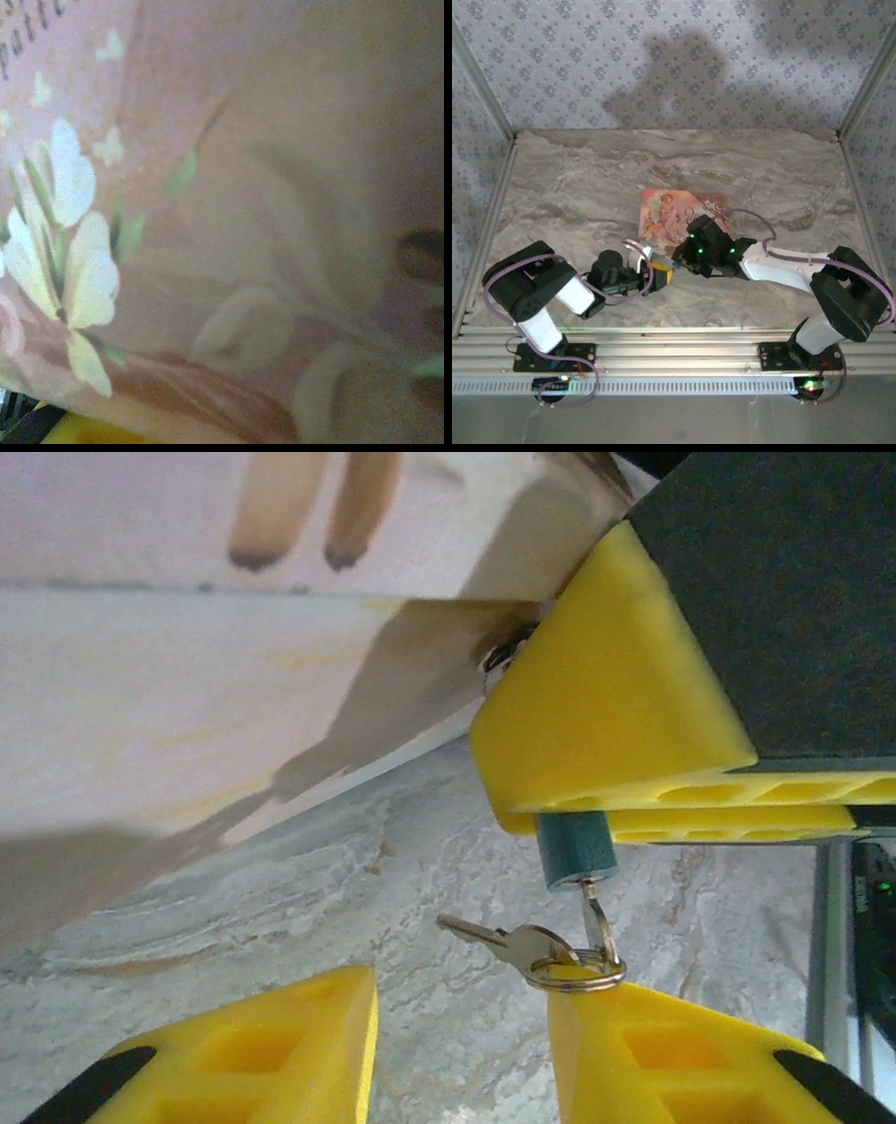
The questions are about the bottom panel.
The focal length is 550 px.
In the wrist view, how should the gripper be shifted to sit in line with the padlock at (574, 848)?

right: 0.019 m, then up: 0.023 m

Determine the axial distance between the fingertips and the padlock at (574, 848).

0.010 m

